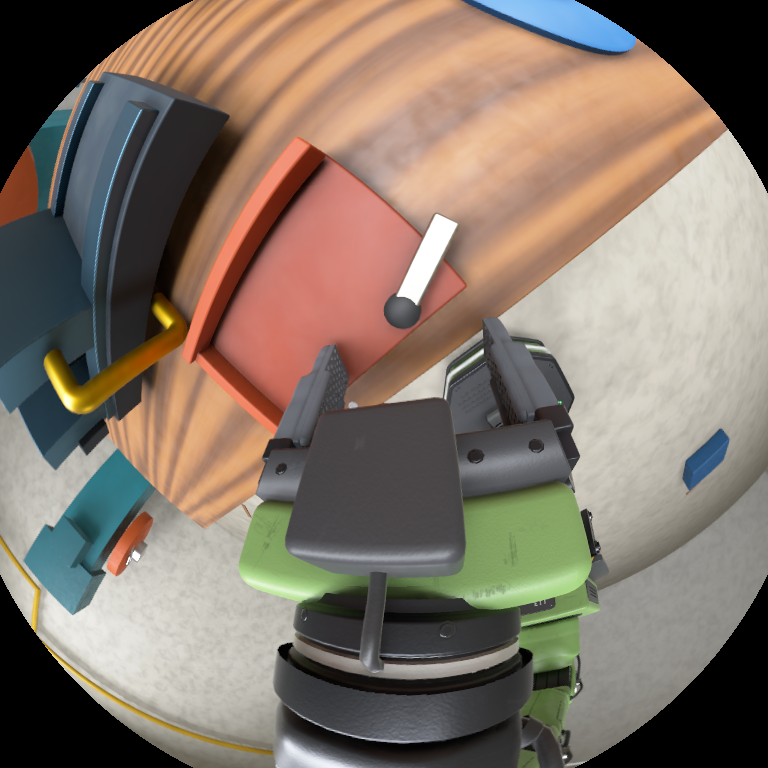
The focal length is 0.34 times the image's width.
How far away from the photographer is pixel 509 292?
136 mm

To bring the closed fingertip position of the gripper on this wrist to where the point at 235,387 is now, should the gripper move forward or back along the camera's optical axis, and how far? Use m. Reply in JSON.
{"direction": "forward", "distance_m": 0.025}

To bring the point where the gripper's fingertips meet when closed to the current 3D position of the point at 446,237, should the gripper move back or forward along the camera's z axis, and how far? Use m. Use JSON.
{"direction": "back", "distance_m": 0.049}

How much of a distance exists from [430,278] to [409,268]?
1.2cm

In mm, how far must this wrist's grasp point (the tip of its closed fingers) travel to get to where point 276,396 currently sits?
116

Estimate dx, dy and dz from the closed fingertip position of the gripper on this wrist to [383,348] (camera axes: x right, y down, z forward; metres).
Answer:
(-0.017, -0.001, 0.002)

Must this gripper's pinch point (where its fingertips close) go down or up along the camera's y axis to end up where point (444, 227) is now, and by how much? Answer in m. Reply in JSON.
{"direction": "up", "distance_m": 0.053}

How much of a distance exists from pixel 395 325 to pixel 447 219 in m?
0.062

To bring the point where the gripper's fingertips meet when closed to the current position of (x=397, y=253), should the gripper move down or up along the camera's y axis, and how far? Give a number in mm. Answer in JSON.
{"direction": "up", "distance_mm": 49}

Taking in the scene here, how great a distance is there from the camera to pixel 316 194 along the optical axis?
11.4 centimetres

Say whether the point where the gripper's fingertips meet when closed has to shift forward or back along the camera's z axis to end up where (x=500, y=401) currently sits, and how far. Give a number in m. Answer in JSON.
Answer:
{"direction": "back", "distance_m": 0.038}

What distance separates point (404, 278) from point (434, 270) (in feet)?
0.052

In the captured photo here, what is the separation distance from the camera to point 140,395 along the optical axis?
0.785 feet

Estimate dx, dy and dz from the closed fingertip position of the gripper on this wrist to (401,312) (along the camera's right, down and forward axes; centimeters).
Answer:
(-0.7, -1.6, -2.6)

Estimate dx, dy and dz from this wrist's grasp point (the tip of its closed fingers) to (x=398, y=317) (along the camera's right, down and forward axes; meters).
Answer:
(-0.009, -0.014, -0.024)

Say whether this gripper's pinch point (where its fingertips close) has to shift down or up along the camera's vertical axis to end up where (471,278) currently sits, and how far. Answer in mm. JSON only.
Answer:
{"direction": "up", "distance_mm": 41}

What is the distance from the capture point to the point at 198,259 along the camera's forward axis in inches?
6.13

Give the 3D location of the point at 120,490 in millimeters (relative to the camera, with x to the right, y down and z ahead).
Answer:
(-2800, 1132, 1538)

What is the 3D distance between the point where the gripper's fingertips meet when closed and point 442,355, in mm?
24

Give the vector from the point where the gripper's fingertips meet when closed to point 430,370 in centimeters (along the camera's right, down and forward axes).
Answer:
(19.2, -3.9, 99.0)
